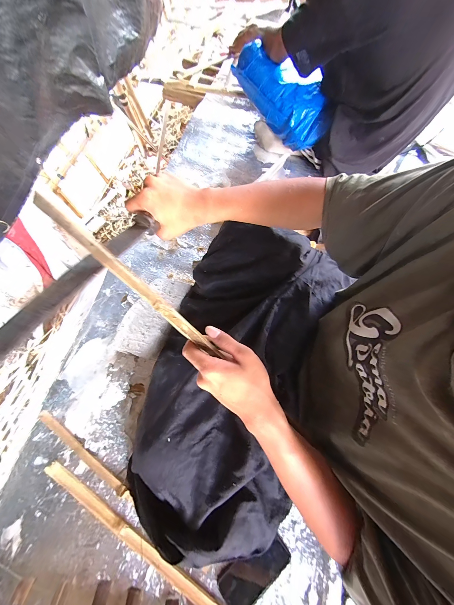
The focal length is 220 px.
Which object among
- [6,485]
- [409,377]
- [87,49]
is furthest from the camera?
[87,49]

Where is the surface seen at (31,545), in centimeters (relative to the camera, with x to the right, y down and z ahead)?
(-42.6, 52.4, 49.1)

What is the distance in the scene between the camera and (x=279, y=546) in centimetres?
51.4

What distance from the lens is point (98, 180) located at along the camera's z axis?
4.215ft

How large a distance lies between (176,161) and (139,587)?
1.20 m

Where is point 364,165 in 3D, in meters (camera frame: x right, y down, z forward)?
(0.453, -0.460, 0.695)

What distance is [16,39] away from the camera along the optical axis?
59.2 centimetres

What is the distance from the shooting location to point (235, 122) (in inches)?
36.40

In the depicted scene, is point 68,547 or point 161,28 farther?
point 161,28

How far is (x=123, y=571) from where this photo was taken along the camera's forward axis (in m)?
0.49

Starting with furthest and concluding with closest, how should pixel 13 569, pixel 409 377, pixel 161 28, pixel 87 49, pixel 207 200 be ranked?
pixel 161 28 > pixel 87 49 > pixel 13 569 > pixel 207 200 > pixel 409 377

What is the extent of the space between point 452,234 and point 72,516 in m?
0.84

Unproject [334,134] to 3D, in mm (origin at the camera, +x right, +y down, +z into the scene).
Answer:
(329, -520, 637)

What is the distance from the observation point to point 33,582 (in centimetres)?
47.2

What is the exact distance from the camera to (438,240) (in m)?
0.21

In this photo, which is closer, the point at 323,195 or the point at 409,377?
the point at 409,377

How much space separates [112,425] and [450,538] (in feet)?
2.06

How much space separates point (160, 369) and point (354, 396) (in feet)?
1.36

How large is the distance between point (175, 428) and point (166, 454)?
0.04 m

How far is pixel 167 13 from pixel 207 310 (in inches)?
71.28

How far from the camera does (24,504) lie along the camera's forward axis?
0.52 m

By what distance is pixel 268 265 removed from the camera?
49.0 centimetres

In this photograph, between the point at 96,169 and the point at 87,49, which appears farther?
the point at 96,169
